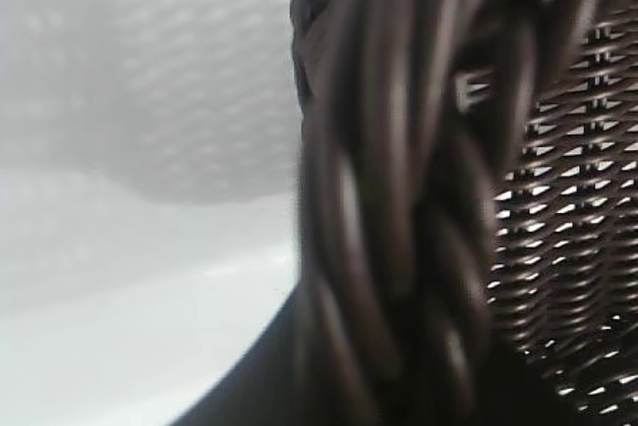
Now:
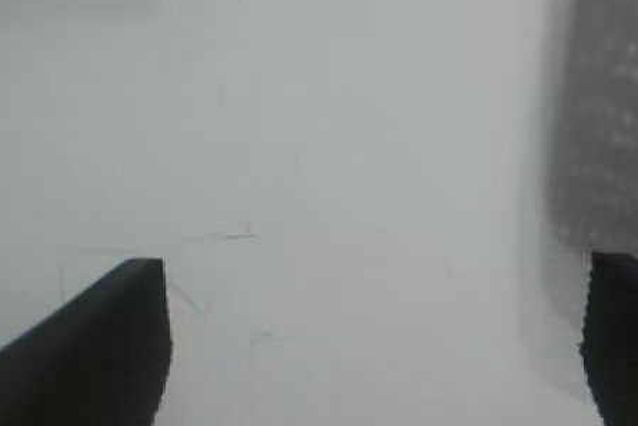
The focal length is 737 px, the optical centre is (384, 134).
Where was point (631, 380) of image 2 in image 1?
on the gripper
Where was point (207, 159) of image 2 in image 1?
out of view
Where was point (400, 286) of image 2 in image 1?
out of view
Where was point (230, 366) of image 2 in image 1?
out of view
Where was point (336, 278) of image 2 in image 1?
out of view
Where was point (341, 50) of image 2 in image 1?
out of view
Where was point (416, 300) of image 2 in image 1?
out of view
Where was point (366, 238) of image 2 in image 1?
out of view
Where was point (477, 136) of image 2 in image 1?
out of view
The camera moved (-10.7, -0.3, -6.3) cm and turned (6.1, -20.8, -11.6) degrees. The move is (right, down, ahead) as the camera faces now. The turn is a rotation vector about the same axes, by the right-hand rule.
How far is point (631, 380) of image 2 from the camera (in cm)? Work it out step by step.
In image 1: it moves with the camera, so can't triangulate
Depth by eye ≈ 10.9 cm
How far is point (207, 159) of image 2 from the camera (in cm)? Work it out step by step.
In image 1: out of view, so can't triangulate
Depth by eye ≈ 28.3 cm
